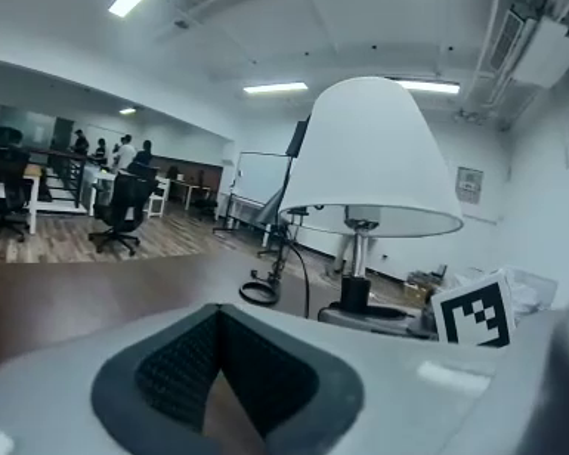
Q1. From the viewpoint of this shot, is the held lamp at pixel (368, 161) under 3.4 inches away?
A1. No

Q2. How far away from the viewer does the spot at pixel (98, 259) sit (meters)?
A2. The spot at pixel (98, 259) sits about 1.731 meters away.

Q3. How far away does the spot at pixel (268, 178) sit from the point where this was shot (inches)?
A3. Its depth is about 149.0 inches.

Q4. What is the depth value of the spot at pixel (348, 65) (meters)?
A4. About 3.019 meters.

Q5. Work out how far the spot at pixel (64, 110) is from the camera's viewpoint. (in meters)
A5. The depth is 2.961 meters.

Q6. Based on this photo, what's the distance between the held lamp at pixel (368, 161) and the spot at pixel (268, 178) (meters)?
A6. Close to 3.682 meters.

